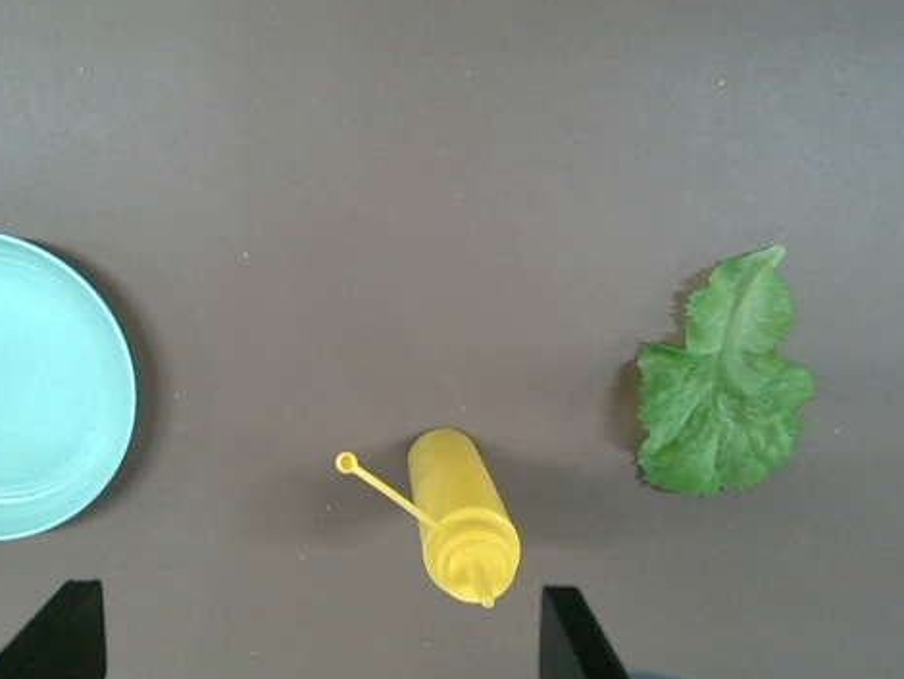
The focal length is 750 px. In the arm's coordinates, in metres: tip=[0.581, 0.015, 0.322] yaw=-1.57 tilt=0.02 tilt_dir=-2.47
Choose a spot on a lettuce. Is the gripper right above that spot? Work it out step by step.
Lettuce: at (724, 387)
Going straight down, the gripper lands at: (351, 360)
Offset right in the image ≈ 0.240 m
Offset up in the image ≈ -0.020 m
Image right, in the arm's axes = (cos(yaw), sin(yaw)) = (cos(-1.57), sin(-1.57)) = (0.001, -1.000)
Image up, in the arm's axes = (-sin(yaw), cos(yaw)) = (1.000, 0.001)
Move = offset right · image right + offset up · image up = 0.240 · (0.001, -1.000) + (-0.020) · (1.000, 0.001) = (-0.020, -0.240) m
Goal = tip + move = (0.581, 0.015) + (-0.020, -0.240) = (0.561, -0.225) m
Length of the move = √((-0.020)² + (-0.240)²) = 0.241 m
Lined up (within 0.02 m)? 0.241 ≥ 0.02, so no
